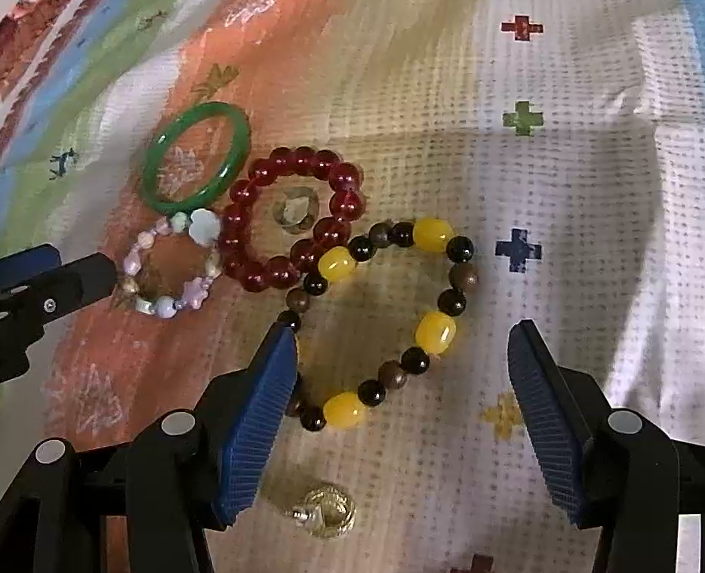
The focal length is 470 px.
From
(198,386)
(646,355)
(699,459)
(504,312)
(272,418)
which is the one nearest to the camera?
(699,459)

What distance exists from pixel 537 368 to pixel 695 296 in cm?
7.9

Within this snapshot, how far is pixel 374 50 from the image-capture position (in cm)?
21.7

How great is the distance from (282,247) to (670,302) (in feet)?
0.502

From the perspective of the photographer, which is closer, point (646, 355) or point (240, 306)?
point (646, 355)

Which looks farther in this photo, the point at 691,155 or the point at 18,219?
the point at 18,219

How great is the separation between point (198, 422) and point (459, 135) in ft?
0.489

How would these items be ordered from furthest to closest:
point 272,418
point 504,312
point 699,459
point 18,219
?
point 18,219 > point 504,312 > point 272,418 > point 699,459

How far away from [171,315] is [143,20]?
0.322m

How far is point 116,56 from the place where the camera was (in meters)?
0.346

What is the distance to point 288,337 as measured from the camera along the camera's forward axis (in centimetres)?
12.0

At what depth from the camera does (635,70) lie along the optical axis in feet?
0.500

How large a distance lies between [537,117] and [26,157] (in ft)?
1.422

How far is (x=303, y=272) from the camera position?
0.615ft

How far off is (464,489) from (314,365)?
71 millimetres

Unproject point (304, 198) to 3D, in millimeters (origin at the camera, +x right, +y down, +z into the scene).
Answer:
(-21, -38, 201)

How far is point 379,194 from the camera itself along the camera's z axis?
0.186m

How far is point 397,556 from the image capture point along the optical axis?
0.453 feet

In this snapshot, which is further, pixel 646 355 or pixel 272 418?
pixel 646 355

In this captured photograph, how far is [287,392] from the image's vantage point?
115 millimetres

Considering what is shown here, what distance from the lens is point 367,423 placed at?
158 millimetres

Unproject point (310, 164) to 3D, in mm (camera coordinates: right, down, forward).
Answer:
(-19, -54, 202)

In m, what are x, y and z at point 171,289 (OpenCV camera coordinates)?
(-0.090, 0.003, 0.218)
